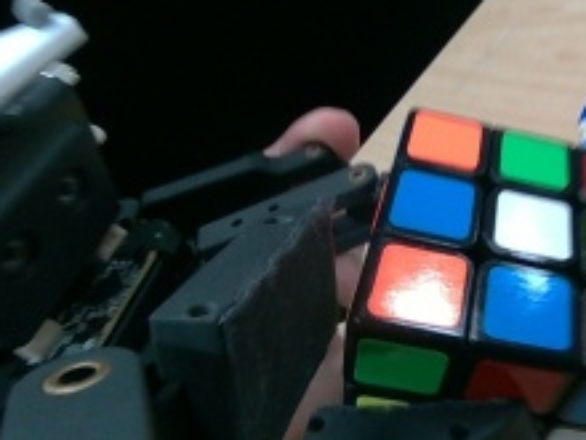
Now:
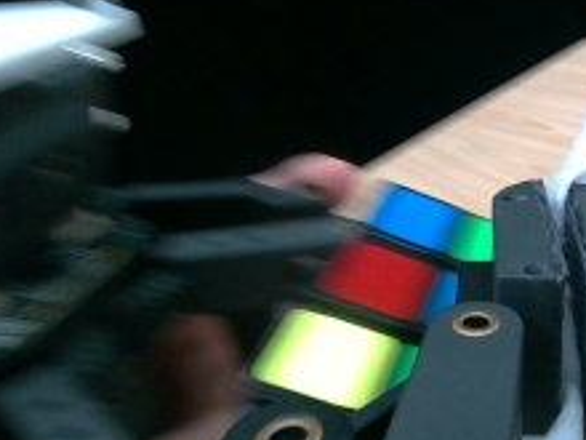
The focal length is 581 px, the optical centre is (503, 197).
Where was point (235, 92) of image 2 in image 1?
[234, 80]
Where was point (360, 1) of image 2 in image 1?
out of view
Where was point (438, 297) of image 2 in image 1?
hidden
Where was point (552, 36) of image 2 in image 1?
out of view
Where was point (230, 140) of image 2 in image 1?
[248, 129]
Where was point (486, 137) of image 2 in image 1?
[495, 40]
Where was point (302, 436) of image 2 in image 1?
on the gripper
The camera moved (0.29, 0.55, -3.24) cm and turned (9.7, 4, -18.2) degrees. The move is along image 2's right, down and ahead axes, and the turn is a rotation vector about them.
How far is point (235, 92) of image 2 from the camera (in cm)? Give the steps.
Same point in image 1: (234, 80)
Lens distortion: small
With the camera's turn undone = (234, 80) rotated by (-9.7, -4, 18.2) degrees = (229, 92)
Parallax in x = 229 - 235 = -6 px, too small to triangulate
Depth by eye: about 99.2 cm
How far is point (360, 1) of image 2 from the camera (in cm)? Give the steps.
Same point in image 1: out of view, so can't triangulate
Depth by eye: about 110.4 cm
